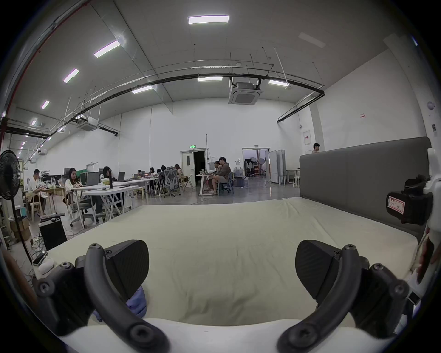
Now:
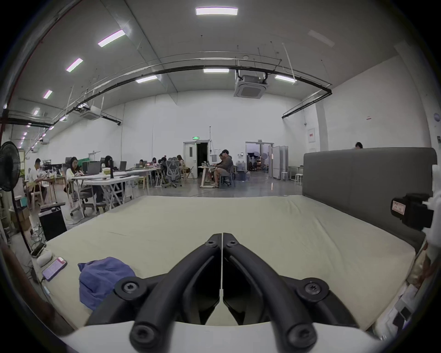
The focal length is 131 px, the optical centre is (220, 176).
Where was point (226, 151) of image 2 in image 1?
[223, 158]
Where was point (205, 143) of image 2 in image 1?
[202, 151]
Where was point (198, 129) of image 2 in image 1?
[195, 138]
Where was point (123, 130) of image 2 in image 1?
[121, 141]
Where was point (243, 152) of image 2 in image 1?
[240, 158]
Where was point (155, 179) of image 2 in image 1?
[153, 188]
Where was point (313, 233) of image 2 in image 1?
[312, 232]
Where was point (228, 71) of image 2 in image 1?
[222, 79]
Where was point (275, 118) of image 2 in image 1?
[270, 122]
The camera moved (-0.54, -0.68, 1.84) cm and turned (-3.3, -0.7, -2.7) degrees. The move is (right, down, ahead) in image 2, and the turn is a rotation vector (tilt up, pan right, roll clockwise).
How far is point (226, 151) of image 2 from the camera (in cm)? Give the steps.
In image 1: (223, 158)
Lens distortion: small
Corrected for the turn = (223, 158) rotated by (3.3, 0.7, 2.7) degrees = (226, 150)
Shift in y = 150 - 151 = -1 px, too small to triangulate
Depth: about 436.6 cm
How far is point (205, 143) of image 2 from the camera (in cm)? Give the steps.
In image 1: (202, 151)
Lens distortion: small
Corrected for the turn = (202, 151) rotated by (3.3, 0.7, 2.7) degrees = (205, 142)
Shift in y = 142 - 143 = -1 px, too small to triangulate
Depth: about 709.3 cm
